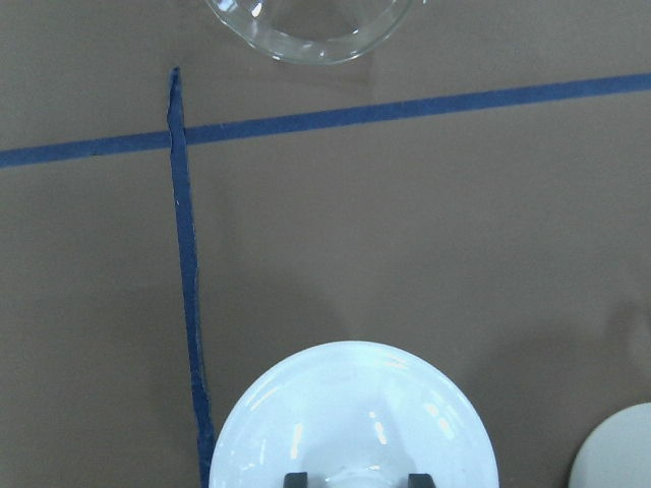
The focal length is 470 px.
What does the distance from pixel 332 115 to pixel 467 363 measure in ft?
0.509

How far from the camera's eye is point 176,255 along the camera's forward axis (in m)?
0.259

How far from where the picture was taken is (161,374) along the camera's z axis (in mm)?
255

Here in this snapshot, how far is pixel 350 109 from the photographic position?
0.266 meters

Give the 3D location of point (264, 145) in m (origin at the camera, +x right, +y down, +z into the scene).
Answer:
(-0.034, -0.056, 0.264)

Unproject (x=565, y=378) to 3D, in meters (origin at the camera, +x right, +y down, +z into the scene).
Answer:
(0.129, 0.071, 0.255)

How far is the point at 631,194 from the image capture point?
0.862ft

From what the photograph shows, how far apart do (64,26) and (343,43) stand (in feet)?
0.522

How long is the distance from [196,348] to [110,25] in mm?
189

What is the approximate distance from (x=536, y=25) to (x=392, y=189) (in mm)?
126

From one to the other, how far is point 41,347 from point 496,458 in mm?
252

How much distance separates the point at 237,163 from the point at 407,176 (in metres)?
0.095

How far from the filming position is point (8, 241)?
0.852 feet

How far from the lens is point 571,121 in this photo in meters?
0.266

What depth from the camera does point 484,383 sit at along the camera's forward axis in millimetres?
255

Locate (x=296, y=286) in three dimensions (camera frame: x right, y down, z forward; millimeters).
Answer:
(-16, 21, 258)

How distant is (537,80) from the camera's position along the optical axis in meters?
0.267

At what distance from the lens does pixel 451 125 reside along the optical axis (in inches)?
10.44
